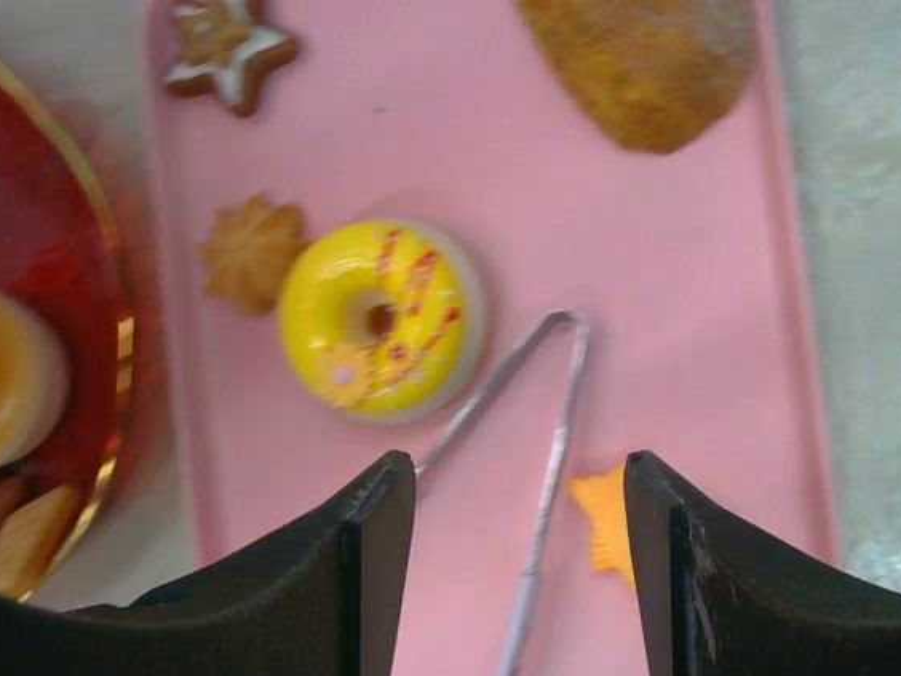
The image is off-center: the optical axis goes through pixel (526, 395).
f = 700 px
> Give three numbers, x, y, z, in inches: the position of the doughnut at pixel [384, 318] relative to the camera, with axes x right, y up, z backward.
(-1.8, 1.0, -8.9)
